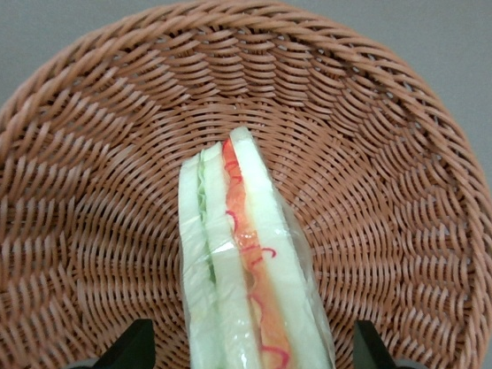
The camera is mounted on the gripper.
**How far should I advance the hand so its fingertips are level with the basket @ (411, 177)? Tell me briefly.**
Roughly 5.3 cm ahead of the tips.

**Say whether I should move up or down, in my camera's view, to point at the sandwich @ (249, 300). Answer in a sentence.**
The gripper should go up.

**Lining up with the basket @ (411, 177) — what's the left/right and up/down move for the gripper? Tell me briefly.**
Roughly 9.0 cm to the right and 6.8 cm up.

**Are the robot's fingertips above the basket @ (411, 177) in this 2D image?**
No.

